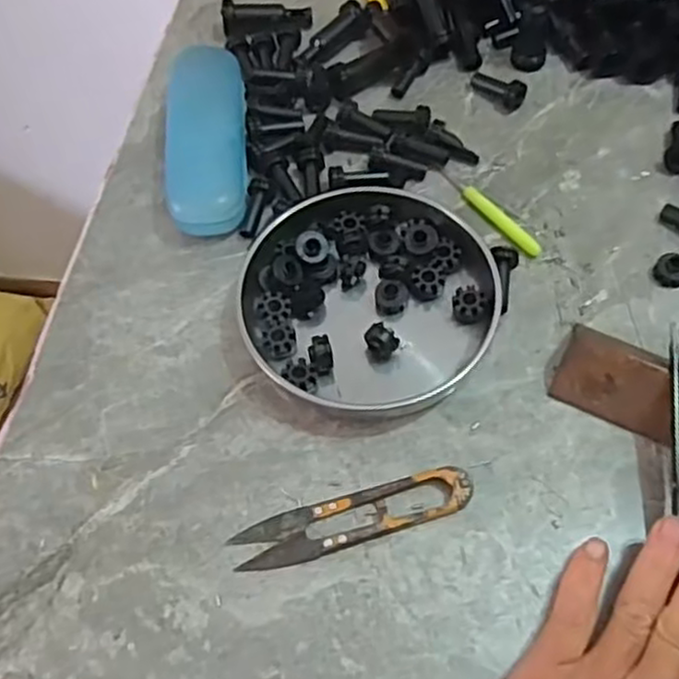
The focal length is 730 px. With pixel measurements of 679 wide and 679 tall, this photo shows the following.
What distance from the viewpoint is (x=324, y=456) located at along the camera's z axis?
376 millimetres

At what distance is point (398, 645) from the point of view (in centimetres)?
32.9

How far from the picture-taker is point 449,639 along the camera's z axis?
0.329 meters

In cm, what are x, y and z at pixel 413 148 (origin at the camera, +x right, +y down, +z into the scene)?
(4.8, -12.3, 46.6)

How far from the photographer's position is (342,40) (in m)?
0.528

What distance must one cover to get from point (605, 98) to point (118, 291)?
1.154ft

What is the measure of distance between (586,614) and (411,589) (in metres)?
0.077

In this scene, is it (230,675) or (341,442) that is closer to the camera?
(230,675)

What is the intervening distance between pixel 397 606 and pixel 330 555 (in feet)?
0.128

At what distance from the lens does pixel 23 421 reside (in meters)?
0.397

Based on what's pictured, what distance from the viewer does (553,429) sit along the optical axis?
378mm

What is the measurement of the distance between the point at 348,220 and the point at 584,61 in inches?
8.74

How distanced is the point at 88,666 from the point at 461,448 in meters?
0.204

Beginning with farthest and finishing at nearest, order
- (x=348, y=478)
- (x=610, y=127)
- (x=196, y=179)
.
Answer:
1. (x=610, y=127)
2. (x=196, y=179)
3. (x=348, y=478)

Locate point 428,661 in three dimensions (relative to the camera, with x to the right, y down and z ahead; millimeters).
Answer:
(40, 144, 325)

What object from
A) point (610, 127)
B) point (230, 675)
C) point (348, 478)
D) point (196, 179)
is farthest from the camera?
point (610, 127)

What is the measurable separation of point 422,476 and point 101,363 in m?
0.189

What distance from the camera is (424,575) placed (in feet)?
1.129

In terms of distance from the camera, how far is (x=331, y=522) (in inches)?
14.09

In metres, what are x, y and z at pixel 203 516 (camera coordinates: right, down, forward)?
(-0.068, 0.088, 0.364)

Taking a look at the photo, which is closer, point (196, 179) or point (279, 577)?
point (279, 577)

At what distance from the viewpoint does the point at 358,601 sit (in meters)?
0.340

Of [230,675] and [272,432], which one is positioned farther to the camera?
[272,432]
